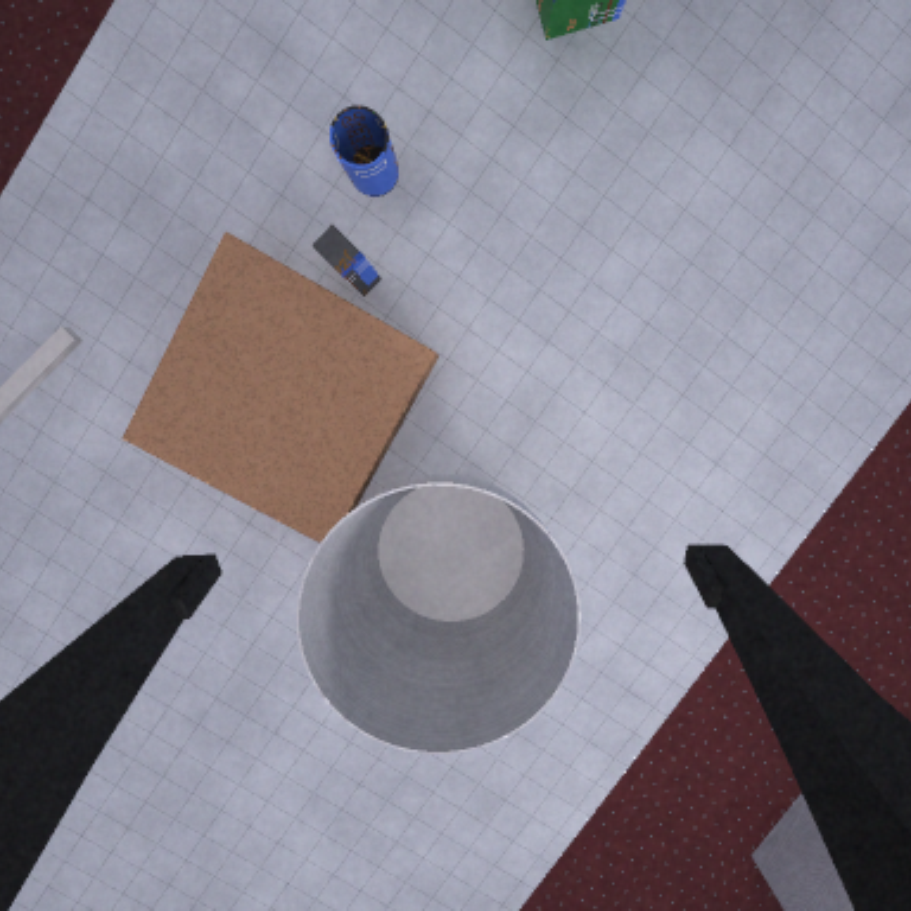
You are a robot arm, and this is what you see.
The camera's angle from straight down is 7°.
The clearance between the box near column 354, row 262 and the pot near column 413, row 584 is 12.0cm.
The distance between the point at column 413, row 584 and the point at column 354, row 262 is 21.5cm.
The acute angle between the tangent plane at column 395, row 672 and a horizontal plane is 82°.
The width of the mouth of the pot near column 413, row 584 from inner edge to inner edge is 13.4cm.
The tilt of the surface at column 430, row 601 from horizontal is 1°.
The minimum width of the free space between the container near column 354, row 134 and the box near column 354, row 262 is 3.7cm.
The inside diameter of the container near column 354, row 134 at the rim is 3.0cm.
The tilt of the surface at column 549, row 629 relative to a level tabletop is 84°.
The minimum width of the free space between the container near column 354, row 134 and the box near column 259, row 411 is 6.7cm.
